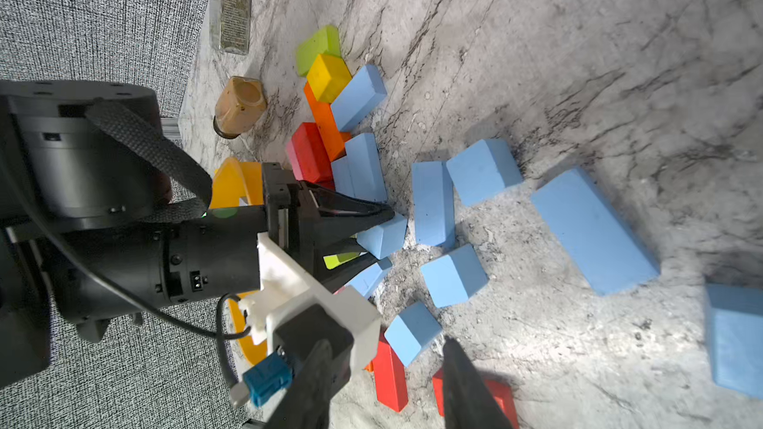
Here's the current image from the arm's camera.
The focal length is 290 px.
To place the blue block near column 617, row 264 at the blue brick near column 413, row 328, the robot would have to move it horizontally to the left in the image.
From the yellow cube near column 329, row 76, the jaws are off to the right as seen in the photo.
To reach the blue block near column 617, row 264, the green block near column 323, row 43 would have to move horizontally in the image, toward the right.
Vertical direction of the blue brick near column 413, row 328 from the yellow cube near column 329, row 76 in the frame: down
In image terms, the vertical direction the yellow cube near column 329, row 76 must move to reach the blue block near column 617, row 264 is down.
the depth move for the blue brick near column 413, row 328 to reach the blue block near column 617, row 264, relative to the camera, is closer
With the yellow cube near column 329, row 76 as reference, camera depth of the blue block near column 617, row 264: closer.
